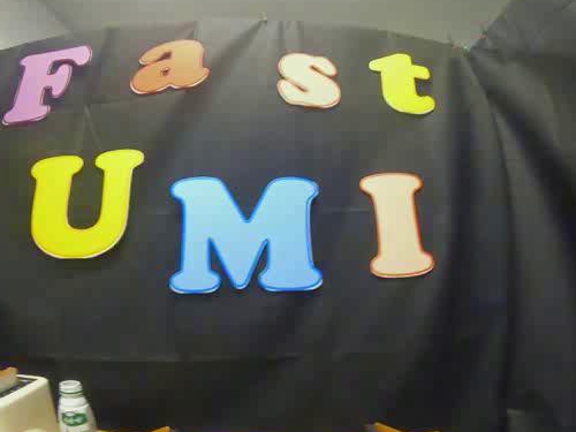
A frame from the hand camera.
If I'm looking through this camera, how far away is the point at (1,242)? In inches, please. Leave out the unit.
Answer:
31.1
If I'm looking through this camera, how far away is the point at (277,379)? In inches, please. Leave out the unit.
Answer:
30.3
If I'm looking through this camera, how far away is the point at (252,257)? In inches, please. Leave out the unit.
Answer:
34.1
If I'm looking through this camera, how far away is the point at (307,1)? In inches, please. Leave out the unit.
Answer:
50.5
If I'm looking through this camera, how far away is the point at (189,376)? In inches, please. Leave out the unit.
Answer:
29.4
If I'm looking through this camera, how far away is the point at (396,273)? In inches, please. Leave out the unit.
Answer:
35.4
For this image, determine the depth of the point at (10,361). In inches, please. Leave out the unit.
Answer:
27.1
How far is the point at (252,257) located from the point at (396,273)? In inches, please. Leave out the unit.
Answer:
14.1
